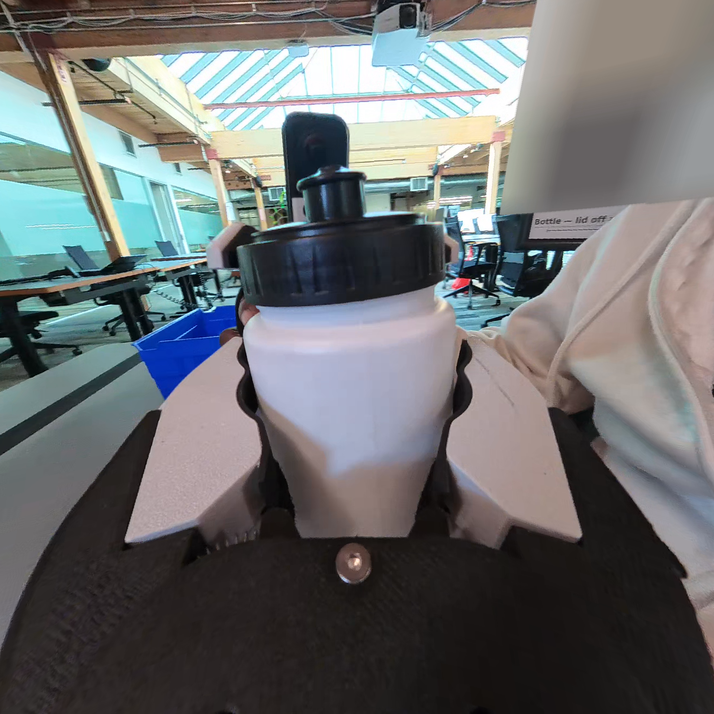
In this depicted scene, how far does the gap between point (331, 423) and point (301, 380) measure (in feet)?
0.049

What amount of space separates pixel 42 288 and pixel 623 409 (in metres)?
2.575

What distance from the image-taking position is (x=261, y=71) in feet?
15.786

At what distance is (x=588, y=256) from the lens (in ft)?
0.944

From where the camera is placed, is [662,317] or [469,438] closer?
[469,438]

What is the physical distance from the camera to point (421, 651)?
4.1 centimetres

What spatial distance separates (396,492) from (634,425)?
179 millimetres

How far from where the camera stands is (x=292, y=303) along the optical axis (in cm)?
7.4

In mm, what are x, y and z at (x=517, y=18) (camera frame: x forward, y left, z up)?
(3354, -1801, 3786)

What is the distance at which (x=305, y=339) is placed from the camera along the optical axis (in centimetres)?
7.6

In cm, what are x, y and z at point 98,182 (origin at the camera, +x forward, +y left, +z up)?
(363.7, 314.0, 211.5)

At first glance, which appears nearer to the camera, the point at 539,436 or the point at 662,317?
the point at 539,436

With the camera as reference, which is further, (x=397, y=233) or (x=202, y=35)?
(x=202, y=35)

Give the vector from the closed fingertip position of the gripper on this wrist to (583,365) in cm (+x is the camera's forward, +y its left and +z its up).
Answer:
(9.1, -17.8, -1.6)

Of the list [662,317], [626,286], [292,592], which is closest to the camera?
[292,592]

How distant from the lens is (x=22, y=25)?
2947 mm

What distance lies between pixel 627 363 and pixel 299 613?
252mm

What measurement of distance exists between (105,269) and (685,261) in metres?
3.082

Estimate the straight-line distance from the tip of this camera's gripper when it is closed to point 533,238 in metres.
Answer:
0.720

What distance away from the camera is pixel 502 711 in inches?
1.43

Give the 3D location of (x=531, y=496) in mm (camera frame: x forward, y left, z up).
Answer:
(63, -37, -29)

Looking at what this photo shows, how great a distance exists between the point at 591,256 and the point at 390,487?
316 millimetres

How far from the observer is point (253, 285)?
8.0 centimetres

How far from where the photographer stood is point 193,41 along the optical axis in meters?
3.212

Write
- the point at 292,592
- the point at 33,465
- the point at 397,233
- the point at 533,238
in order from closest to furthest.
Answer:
the point at 292,592 < the point at 397,233 < the point at 33,465 < the point at 533,238

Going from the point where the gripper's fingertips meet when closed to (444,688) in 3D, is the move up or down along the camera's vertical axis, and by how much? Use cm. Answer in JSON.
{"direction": "down", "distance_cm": 5.1}

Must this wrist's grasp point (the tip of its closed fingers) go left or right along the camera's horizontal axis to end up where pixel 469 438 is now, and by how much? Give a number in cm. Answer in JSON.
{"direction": "right", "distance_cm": 2.9}
